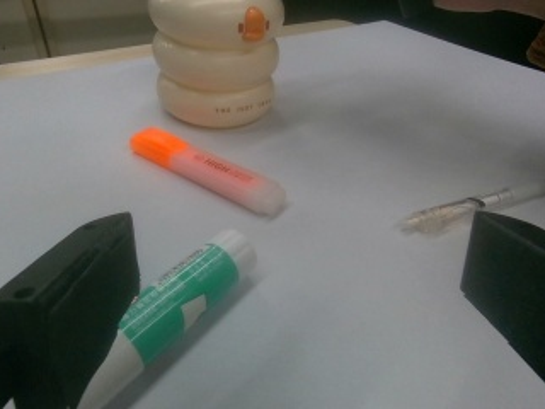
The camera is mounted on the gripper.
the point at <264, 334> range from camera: 17.0 cm
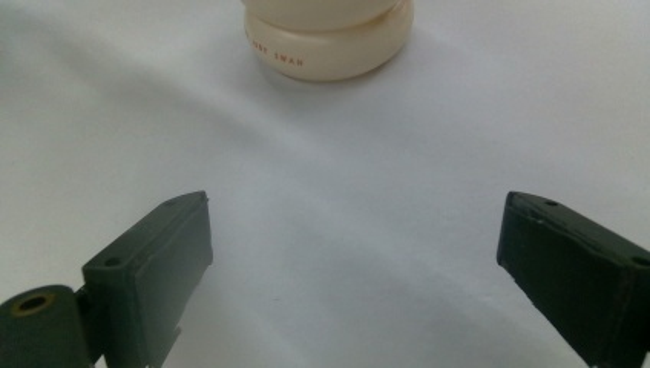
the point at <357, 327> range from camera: 12.3 cm
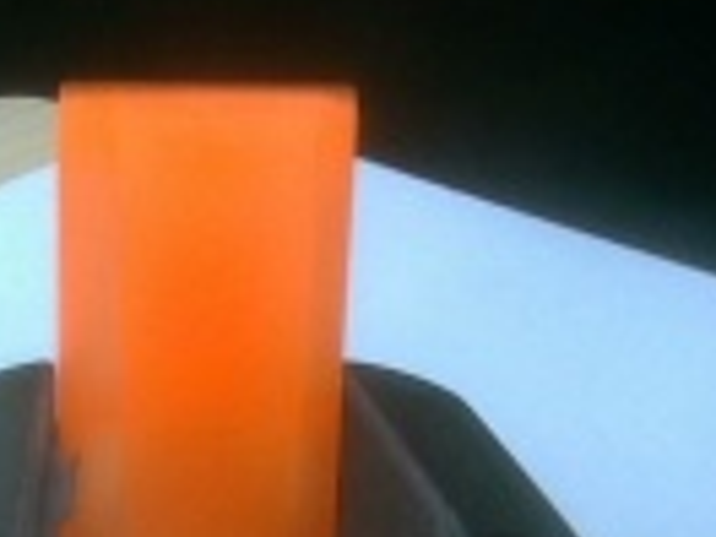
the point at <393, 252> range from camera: 43.5 cm
